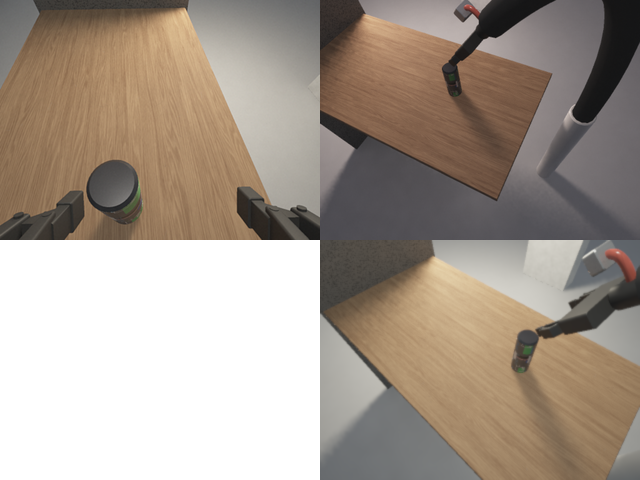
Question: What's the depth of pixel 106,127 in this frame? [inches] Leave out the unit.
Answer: 14.8

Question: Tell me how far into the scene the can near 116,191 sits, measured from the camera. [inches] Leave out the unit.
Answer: 7.0

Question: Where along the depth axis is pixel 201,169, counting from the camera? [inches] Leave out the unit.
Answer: 13.1

